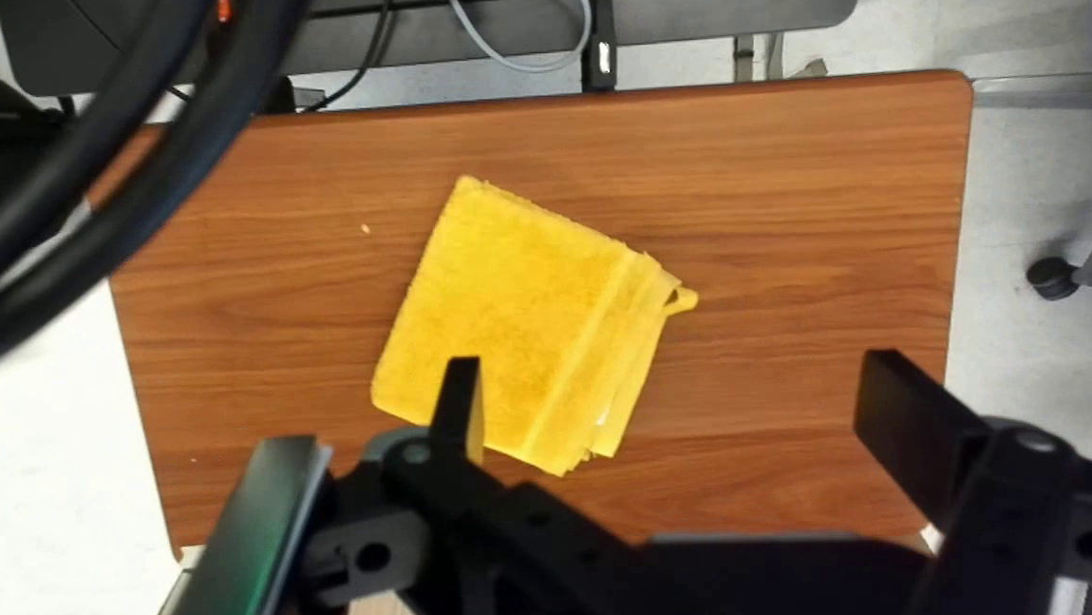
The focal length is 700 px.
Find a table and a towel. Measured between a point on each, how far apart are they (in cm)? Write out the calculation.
Table: pixel (781, 215), depth ≈ 49.0 cm
Towel: pixel (516, 301), depth ≈ 48.6 cm
Gap across the image ≈ 19.6 cm
Depth gap = 49.0 - 48.6 = 0.4 cm
Straight-line distance = √(gap across the image² + depth gap²) = √(19.6² + 0.4²) = 19.6 cm
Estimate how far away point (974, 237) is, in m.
1.297
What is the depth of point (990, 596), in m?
0.074
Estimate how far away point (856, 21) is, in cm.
119.4
